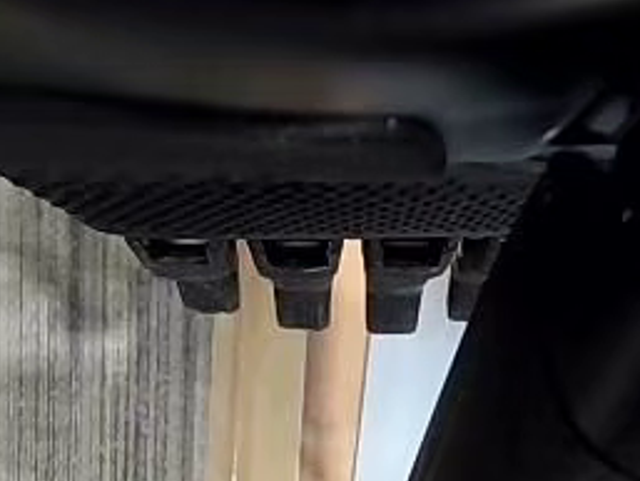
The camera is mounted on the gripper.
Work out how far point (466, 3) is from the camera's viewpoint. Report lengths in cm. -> Point (466, 3) sits about 5.6cm away.
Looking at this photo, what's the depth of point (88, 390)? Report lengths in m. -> 0.573m or so.
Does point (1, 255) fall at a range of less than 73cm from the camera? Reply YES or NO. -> YES.
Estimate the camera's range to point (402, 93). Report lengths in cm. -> I'd estimate 6.3cm.
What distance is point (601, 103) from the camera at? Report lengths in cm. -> Roughly 6.3cm.
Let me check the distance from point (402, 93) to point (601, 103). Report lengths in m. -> Best guess: 0.016m.
